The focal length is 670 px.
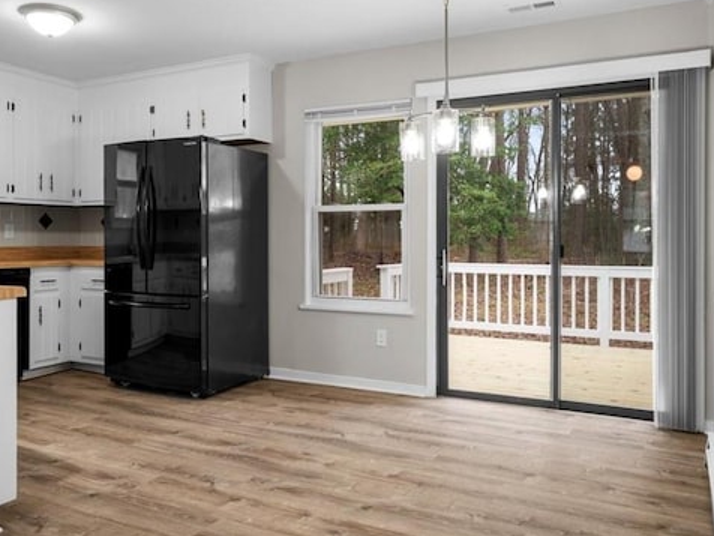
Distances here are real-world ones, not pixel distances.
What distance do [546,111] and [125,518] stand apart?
347 centimetres

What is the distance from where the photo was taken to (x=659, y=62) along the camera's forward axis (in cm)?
396

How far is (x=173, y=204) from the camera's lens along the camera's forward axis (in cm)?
449

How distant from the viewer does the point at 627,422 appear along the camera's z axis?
4104 mm

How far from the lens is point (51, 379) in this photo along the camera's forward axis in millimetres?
5114

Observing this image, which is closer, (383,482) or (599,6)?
(383,482)

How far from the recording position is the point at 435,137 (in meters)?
2.72

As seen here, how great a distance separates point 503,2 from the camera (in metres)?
3.89

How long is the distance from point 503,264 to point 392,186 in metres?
0.98

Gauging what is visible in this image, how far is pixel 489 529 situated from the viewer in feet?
8.51

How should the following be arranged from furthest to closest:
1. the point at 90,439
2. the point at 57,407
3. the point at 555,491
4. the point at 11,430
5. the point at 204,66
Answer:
the point at 204,66
the point at 57,407
the point at 90,439
the point at 555,491
the point at 11,430

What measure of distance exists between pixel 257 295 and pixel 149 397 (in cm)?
109

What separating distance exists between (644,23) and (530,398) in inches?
95.0

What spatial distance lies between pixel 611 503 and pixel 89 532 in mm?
2084

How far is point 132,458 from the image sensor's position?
130 inches

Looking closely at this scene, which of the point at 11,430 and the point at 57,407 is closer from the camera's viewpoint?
the point at 11,430

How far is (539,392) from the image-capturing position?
4.69 metres

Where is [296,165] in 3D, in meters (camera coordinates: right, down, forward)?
(-0.47, -0.78, 5.09)

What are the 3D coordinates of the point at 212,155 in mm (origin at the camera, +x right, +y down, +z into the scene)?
(-987, -767, 4481)

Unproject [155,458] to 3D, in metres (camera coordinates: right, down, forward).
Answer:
(-1.00, 0.95, 3.29)

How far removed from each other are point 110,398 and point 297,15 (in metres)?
2.83

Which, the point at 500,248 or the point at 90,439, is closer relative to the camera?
the point at 90,439

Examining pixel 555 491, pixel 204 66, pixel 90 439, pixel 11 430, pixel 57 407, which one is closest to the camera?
pixel 11 430
